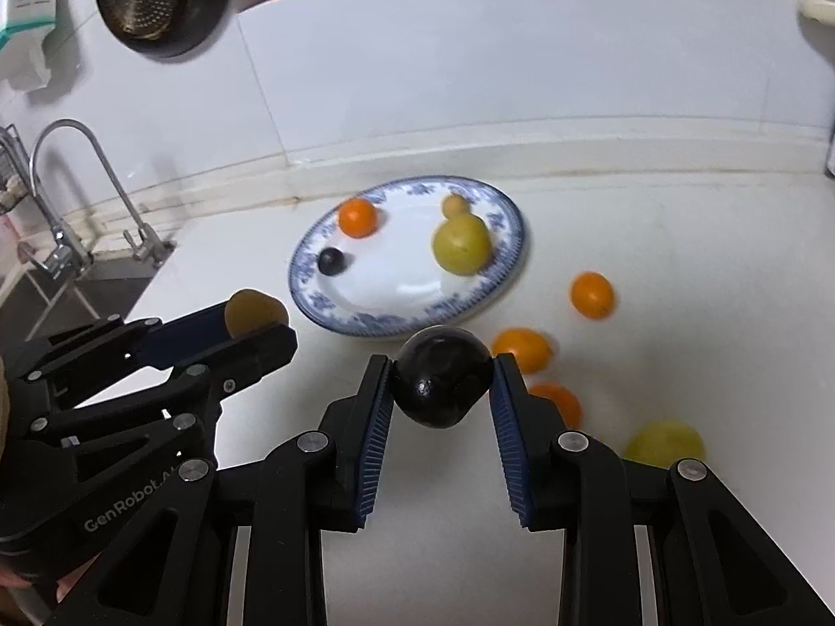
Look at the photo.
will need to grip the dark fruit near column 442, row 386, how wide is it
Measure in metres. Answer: 0.027 m
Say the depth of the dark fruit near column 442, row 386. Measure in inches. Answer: 4.2 in
